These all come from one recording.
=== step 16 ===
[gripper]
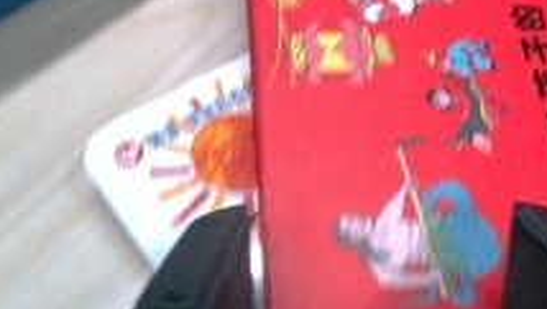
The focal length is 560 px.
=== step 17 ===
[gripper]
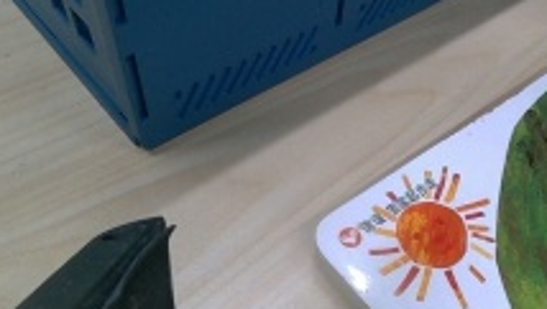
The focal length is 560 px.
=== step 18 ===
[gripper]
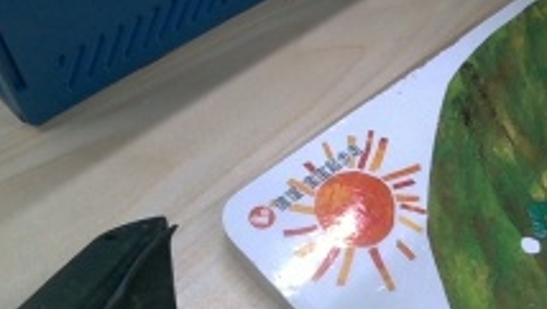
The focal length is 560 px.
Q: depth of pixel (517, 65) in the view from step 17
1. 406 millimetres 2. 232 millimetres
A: 2
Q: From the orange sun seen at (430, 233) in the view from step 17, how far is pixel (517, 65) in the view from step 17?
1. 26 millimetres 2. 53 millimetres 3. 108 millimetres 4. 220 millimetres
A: 3
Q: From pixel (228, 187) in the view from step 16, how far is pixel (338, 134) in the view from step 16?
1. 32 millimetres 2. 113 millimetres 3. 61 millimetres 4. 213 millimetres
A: 1
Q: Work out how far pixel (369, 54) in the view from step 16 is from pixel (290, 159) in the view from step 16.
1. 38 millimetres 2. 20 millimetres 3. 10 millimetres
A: 1
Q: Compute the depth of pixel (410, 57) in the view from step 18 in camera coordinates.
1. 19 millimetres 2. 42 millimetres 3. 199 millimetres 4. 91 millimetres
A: 3
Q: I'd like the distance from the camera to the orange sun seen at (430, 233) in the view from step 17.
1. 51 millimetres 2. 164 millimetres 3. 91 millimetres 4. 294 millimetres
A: 2
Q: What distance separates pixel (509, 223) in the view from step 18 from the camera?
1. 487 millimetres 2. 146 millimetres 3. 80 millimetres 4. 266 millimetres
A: 2
